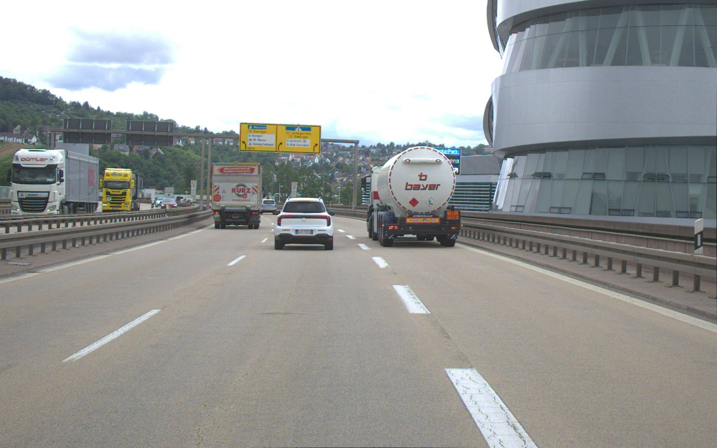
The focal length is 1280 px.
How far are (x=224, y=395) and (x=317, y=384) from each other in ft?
3.38

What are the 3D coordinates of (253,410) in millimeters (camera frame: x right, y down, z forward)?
(-757, 1396, 9431)

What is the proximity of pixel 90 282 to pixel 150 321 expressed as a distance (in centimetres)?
767

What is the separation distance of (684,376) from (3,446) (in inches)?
246

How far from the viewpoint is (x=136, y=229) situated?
150 ft

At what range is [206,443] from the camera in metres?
8.10

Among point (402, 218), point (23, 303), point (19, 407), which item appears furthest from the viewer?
point (402, 218)

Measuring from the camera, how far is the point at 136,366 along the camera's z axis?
38.6 ft

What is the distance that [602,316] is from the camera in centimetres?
1744

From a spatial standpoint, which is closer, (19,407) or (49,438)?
(49,438)

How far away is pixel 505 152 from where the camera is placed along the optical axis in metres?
75.0

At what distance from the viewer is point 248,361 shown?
12.2 meters

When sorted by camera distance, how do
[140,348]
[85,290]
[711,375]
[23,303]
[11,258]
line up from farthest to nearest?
[11,258] → [85,290] → [23,303] → [140,348] → [711,375]

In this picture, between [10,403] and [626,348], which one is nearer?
[10,403]

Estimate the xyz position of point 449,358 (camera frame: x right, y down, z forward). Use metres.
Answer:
(0.92, 1.36, 12.63)

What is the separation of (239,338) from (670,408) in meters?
5.85

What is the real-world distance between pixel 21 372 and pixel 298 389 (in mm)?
2605

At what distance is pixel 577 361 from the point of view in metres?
12.6

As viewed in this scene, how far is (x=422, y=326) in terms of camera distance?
52.4 ft

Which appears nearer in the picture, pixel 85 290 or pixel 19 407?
pixel 19 407

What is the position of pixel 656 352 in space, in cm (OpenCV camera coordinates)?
(312, 137, 1330)

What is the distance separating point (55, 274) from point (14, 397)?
1548 cm

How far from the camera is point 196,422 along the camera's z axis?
8856 millimetres
